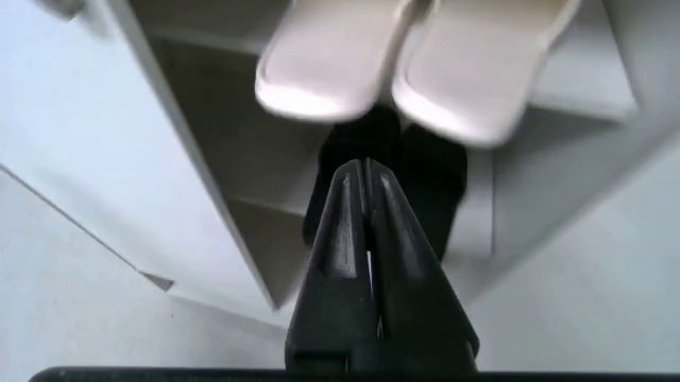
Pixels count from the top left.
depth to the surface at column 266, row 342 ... 69cm
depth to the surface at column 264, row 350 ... 68cm
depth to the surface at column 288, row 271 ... 65cm
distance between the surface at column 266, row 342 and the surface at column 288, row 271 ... 17cm
